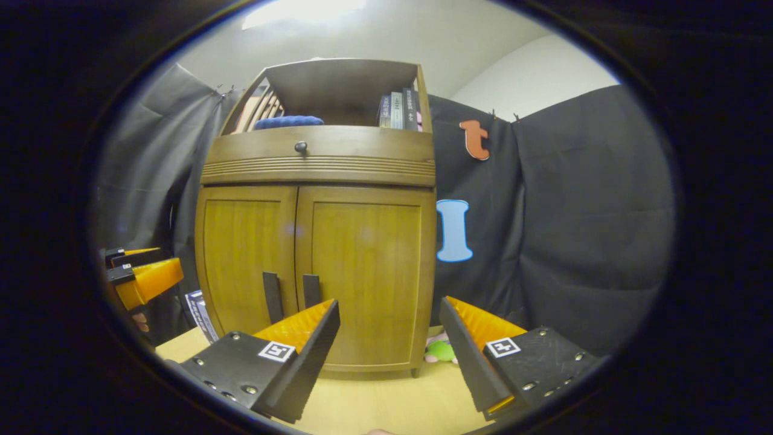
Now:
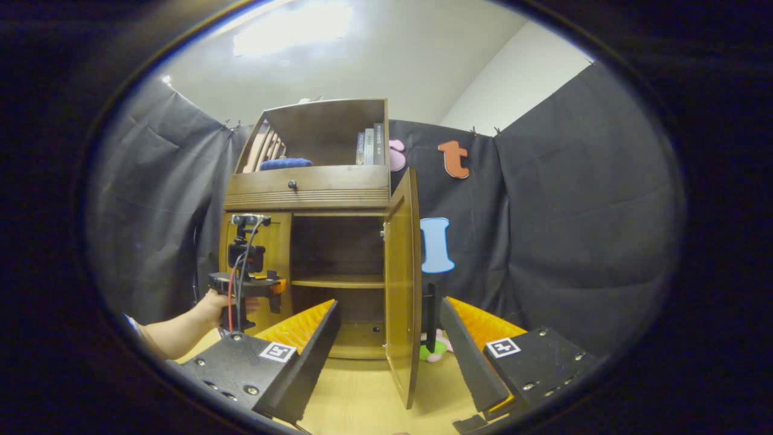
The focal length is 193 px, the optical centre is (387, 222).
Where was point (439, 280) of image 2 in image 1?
[455, 270]
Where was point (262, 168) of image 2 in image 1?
[256, 127]
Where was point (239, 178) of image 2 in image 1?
[224, 141]
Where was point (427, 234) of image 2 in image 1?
[445, 217]
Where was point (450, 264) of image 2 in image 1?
[468, 253]
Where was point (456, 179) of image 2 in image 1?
[476, 160]
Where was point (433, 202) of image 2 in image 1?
[451, 183]
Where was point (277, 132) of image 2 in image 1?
[277, 94]
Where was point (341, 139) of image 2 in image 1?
[353, 106]
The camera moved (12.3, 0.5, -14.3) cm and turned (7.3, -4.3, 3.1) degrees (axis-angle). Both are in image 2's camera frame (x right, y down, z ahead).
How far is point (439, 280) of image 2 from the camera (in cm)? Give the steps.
In image 1: (455, 270)
Lens distortion: too large to triangulate
Estimated depth ≈ 92.0 cm
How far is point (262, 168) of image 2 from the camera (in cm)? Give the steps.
In image 1: (256, 127)
Lens distortion: too large to triangulate
Estimated depth ≈ 55.8 cm
